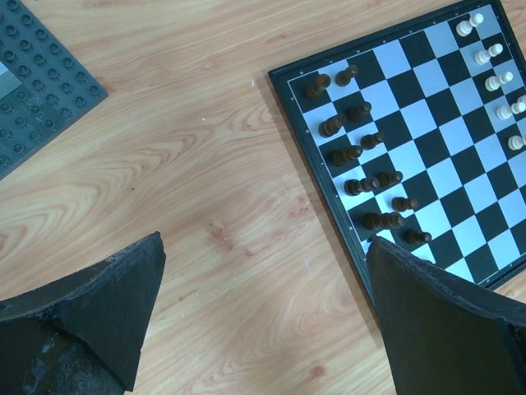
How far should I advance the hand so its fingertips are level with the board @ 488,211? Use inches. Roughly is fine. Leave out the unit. 6
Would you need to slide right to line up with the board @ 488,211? Yes
